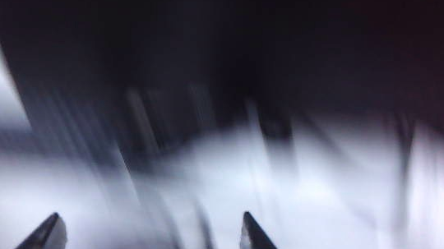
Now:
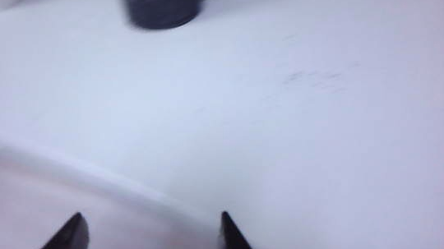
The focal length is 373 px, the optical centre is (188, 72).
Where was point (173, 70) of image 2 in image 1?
out of view
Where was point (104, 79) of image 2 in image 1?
out of view
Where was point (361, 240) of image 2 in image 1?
out of view
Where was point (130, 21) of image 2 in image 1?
out of view
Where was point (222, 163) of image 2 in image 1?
out of view
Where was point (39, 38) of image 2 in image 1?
out of view
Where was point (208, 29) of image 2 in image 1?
out of view
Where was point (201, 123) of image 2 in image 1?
out of view
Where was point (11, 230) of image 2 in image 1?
out of view
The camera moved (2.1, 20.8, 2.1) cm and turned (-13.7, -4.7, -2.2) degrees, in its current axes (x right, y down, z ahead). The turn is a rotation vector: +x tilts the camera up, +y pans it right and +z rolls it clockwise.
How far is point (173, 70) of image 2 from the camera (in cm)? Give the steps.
In image 1: out of view, so can't triangulate
Depth ≈ 27.5 cm
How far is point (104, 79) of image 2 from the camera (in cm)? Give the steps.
In image 1: out of view, so can't triangulate
Depth ≈ 27.9 cm
